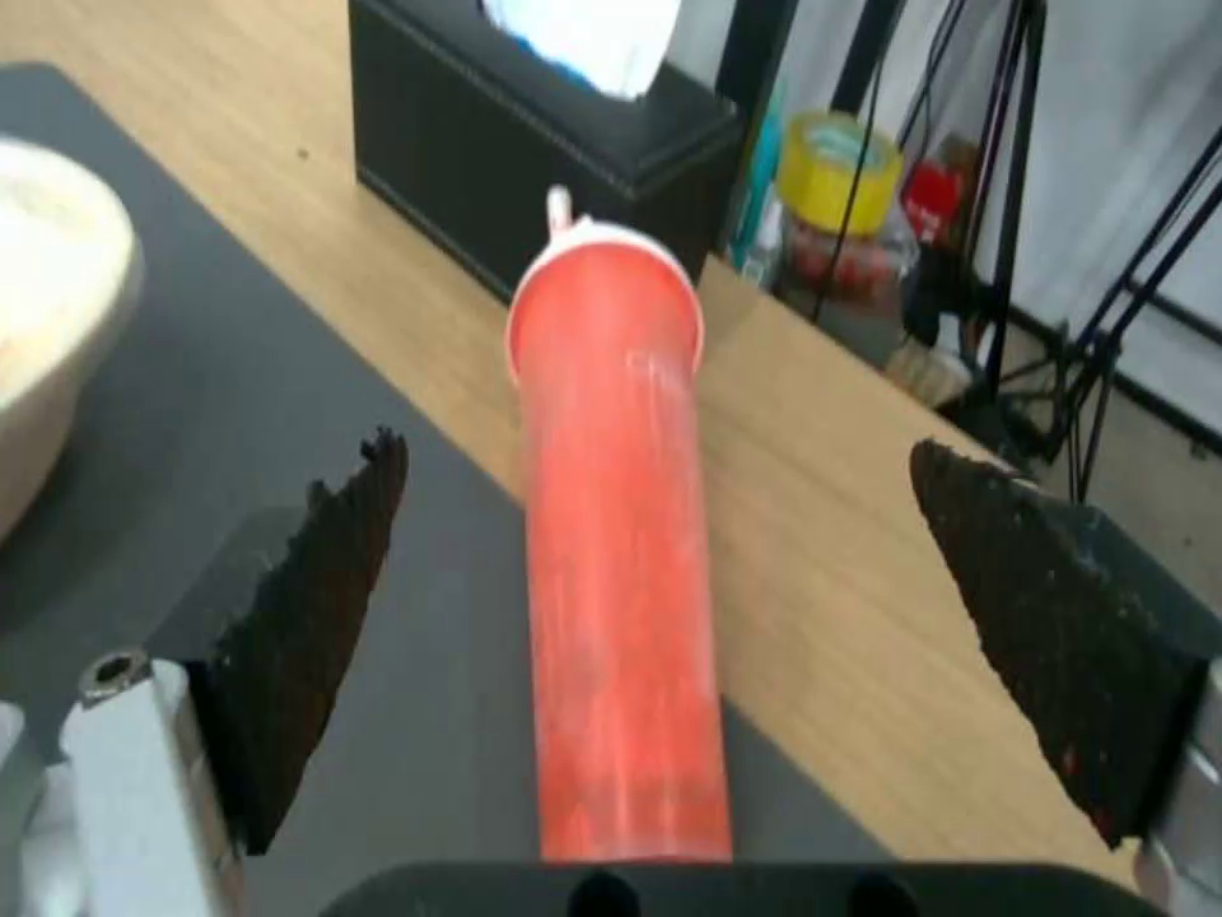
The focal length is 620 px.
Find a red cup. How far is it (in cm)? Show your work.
Position in the image: (624, 534)
Edge pixels: (526, 529), (705, 519)
Span in pixels = √((705 - 526)² + (529 - 519)²) = 179 px
Physical span ≈ 6.7 cm
Depth = focal length · physical span / span in pixels = 620 · 6.7 / 179 = 23.2 cm
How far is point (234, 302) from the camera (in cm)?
32.1
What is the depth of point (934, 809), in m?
0.267
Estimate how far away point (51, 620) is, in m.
0.223
